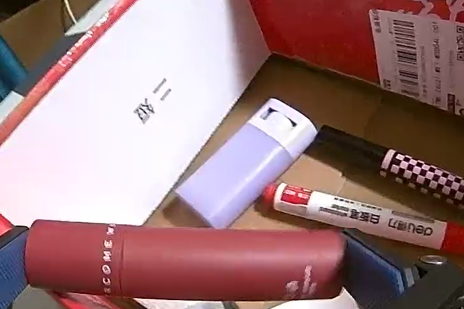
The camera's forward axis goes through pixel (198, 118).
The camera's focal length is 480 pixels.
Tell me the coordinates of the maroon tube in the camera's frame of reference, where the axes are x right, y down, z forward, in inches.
(0.0, 1.5, 5.0)
